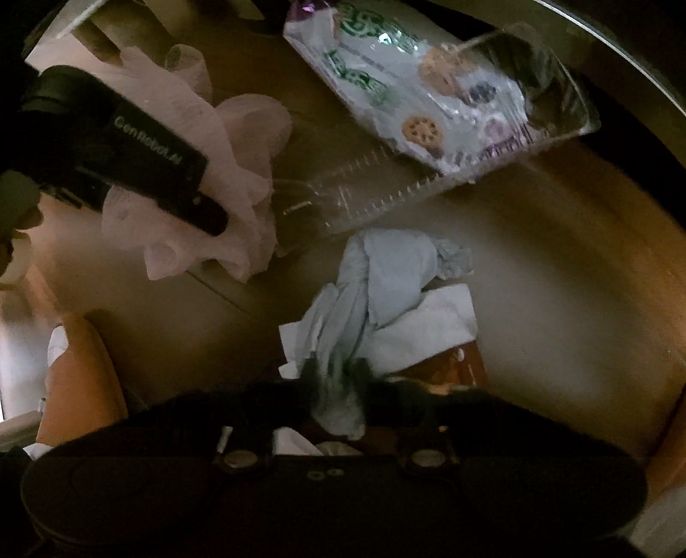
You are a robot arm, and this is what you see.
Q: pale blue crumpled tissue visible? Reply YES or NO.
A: YES.
